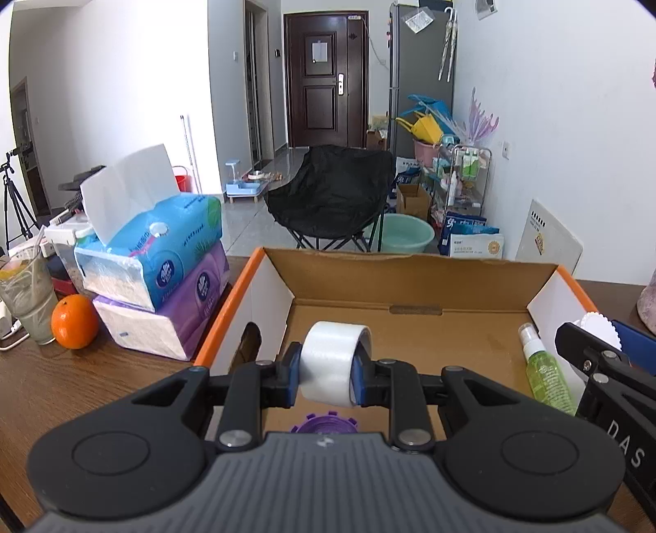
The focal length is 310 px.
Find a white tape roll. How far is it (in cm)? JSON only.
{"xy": [329, 347], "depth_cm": 12.7}
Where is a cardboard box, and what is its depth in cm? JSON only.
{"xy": [458, 311], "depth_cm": 31.6}
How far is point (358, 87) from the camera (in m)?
3.725
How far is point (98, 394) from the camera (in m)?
0.222
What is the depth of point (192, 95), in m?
2.031
